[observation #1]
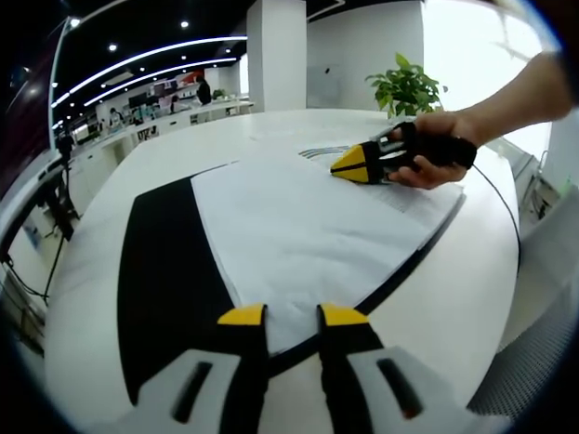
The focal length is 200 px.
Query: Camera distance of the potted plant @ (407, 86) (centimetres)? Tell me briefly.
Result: It's about 60 centimetres away.
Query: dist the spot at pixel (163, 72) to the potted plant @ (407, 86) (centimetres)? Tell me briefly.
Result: It comes to 700 centimetres.
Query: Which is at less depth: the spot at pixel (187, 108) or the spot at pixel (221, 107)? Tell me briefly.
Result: The spot at pixel (221, 107) is the nearer one.
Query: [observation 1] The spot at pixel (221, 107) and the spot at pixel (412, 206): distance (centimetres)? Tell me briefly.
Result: Estimated: 258 centimetres.
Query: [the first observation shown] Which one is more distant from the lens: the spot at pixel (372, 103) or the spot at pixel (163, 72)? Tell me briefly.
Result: The spot at pixel (163, 72) is the farther one.
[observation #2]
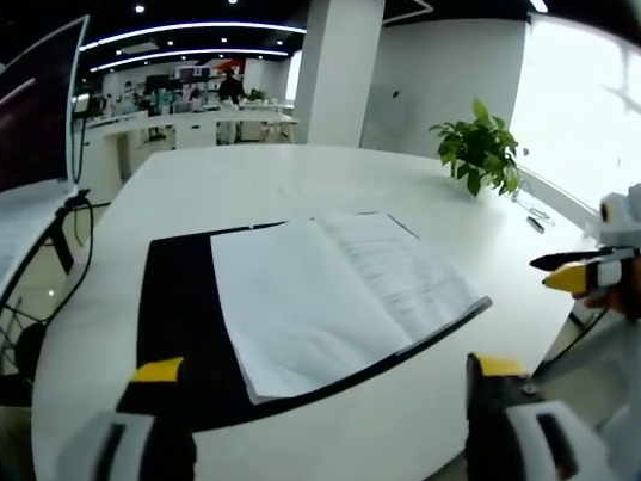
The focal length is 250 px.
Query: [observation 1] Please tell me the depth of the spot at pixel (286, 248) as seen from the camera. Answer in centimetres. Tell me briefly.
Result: The camera is 17 centimetres from the spot at pixel (286, 248).
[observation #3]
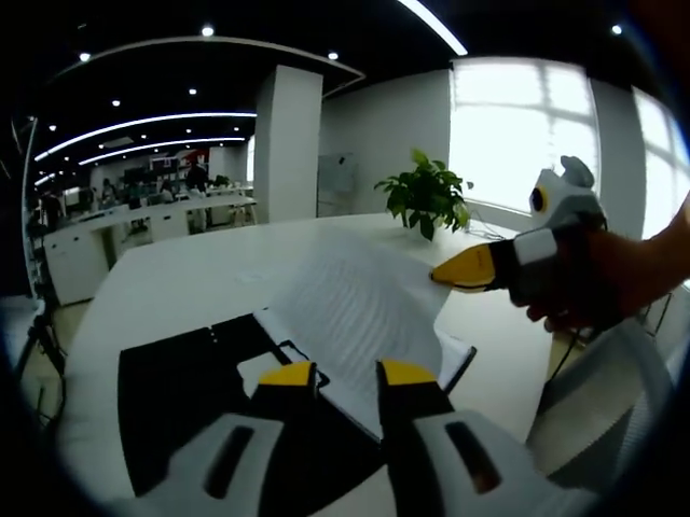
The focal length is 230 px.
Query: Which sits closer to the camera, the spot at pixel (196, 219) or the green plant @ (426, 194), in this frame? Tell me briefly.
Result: The green plant @ (426, 194) is in front.
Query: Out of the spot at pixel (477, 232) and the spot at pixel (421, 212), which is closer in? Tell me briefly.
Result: The spot at pixel (421, 212), by the look of it.
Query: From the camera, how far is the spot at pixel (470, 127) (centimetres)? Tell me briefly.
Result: I'd estimate 197 centimetres.
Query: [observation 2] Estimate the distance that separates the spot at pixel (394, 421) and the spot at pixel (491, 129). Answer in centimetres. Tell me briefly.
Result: Just about 100 centimetres.
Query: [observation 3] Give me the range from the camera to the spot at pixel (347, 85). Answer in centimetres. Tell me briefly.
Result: Approximately 303 centimetres.
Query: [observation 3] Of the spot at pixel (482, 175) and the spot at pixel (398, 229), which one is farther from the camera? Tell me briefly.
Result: The farther one is the spot at pixel (482, 175).
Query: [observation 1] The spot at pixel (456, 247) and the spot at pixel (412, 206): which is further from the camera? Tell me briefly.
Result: It would be the spot at pixel (412, 206).
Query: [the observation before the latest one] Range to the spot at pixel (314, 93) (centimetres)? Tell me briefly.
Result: Somewhere near 251 centimetres.
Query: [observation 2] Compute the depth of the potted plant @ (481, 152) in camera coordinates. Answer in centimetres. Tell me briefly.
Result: The camera is 74 centimetres from the potted plant @ (481, 152).
